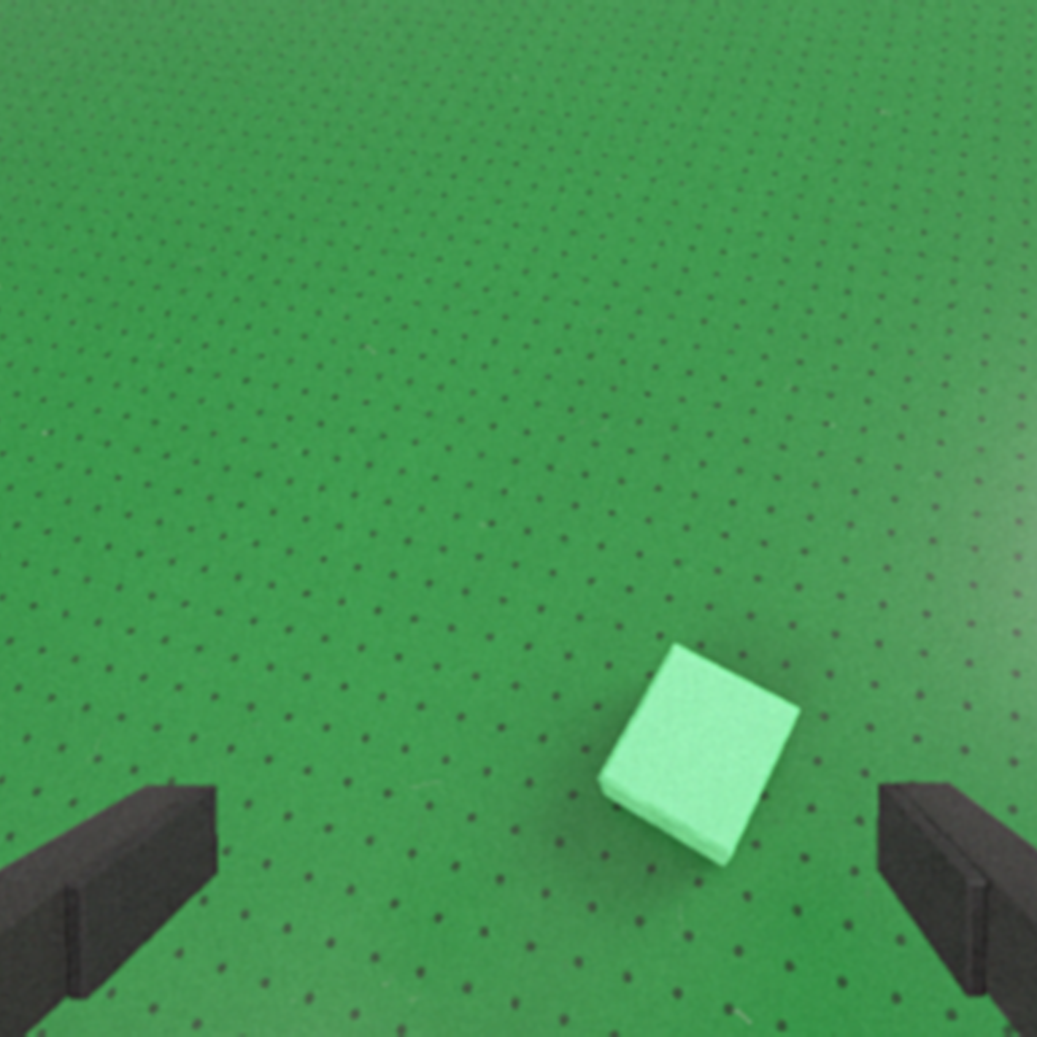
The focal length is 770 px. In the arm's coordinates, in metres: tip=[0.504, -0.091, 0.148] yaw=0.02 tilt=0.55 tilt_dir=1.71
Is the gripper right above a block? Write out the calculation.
Block: pixel (698, 752)
Going straight down, the gripper lands at: (588, 866)
Gap right in the picture ≈ 0.025 m
Gap up in the picture ≈ 0.020 m
Picture right, in the arm's axes = (cos(yaw), sin(yaw)) = (cos(0.02), sin(0.02)) = (1.000, 0.020)
Picture up, in the arm's axes = (-sin(yaw), cos(yaw)) = (-0.020, 1.000)
Move = gap right * picture right + gap up * picture up = 0.025 * (1.000, 0.020) + 0.020 * (-0.020, 1.000) = (0.025, 0.021) m
Target = tip + move = (0.504, -0.091) + (0.025, 0.021) = (0.529, -0.070) m
Length of the move = sqrt(0.025^2 + 0.021^2) = 0.033 m
Lined up (within 0.02 m)? 0.033 >= 0.02, so no
